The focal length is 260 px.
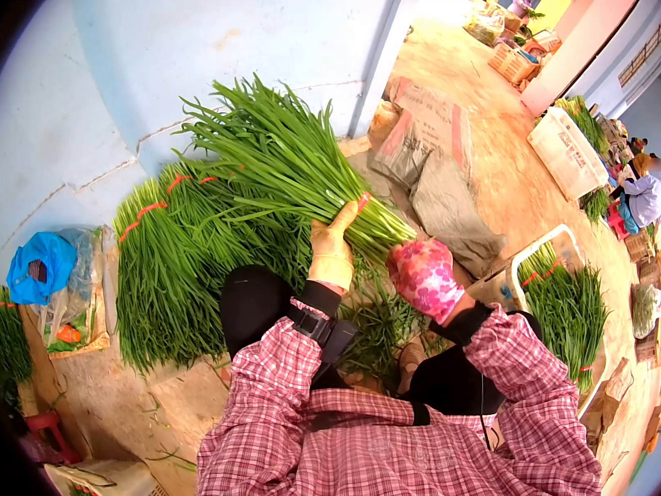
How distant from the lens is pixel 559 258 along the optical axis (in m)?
0.69

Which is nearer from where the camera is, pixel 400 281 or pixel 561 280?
pixel 400 281

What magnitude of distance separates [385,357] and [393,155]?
740mm

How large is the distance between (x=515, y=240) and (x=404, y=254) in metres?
1.03

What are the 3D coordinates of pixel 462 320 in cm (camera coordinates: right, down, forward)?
(17.4, 9.9, 29.9)

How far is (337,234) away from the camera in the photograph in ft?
1.25

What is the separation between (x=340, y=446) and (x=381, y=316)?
544 millimetres

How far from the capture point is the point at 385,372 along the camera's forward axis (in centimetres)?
71.1

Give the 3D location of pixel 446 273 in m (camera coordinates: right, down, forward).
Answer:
(0.158, 0.036, 0.325)

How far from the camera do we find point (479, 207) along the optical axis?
1009 millimetres

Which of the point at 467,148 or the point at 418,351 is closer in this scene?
the point at 418,351

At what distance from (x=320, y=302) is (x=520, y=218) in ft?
4.00

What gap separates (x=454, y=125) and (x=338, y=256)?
1260mm

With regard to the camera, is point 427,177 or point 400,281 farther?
point 427,177

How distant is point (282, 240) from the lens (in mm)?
714

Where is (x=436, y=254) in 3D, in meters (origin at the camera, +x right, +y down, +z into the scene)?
(0.144, 0.009, 0.326)

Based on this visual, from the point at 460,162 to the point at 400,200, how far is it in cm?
45.8

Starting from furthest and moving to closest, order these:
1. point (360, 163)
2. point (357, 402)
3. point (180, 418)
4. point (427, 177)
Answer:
point (360, 163) → point (427, 177) → point (180, 418) → point (357, 402)

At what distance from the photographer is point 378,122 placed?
101.3 cm

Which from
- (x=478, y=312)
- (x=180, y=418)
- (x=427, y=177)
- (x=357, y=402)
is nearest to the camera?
(x=478, y=312)

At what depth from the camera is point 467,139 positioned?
3.845ft

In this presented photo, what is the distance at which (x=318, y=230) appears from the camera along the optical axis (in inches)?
16.22

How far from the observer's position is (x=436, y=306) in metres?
0.32
